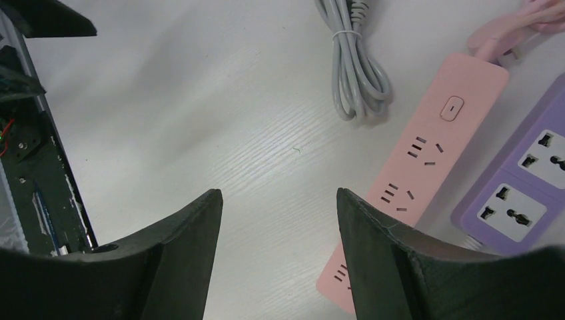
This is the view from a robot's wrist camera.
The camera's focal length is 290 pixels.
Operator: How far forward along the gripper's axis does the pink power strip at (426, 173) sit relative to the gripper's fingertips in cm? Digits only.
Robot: 5
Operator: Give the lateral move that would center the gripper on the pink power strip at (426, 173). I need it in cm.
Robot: right by 11
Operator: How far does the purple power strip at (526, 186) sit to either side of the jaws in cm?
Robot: right by 19
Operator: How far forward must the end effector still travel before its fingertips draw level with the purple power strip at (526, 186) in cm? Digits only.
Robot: 4
